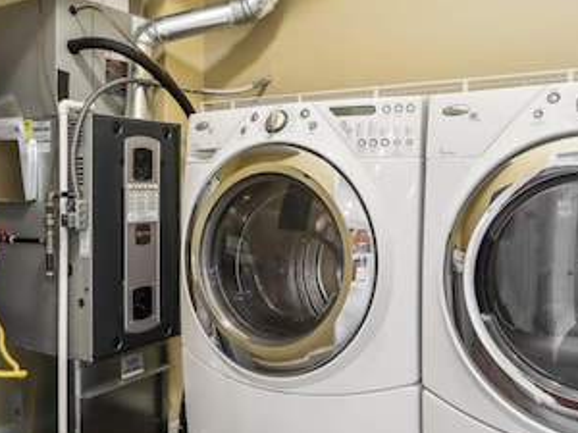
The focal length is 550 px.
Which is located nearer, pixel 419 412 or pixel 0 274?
pixel 419 412

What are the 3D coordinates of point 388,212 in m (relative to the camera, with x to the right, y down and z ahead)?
(0.21, -0.01, 1.15)

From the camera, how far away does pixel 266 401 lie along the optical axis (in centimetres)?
130

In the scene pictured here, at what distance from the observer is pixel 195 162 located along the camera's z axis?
1.43 metres

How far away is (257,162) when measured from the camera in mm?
1310

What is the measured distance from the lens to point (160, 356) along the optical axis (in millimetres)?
2257

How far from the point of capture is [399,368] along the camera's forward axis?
3.77 ft

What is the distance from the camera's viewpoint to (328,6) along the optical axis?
2106 mm

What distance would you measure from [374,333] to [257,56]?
1.50 m

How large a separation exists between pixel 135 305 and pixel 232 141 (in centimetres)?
87

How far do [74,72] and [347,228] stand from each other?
1.37 meters

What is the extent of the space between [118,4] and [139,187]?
82 centimetres

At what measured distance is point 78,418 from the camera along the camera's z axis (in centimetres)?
193

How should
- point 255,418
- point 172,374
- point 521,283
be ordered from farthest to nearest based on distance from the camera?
1. point 172,374
2. point 255,418
3. point 521,283

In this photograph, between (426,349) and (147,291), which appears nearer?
(426,349)

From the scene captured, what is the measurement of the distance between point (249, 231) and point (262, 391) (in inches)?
15.5

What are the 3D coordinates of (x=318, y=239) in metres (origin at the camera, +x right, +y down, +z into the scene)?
(0.07, 0.05, 1.35)

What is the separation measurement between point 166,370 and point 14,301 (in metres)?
0.62

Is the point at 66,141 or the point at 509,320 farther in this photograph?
the point at 66,141

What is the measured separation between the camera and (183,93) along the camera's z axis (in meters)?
2.16

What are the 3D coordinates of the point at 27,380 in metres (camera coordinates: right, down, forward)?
(-0.99, 0.62, 2.18)

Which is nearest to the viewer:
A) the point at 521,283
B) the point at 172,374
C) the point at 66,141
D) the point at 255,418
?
the point at 521,283

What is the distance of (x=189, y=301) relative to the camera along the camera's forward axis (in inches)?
55.9
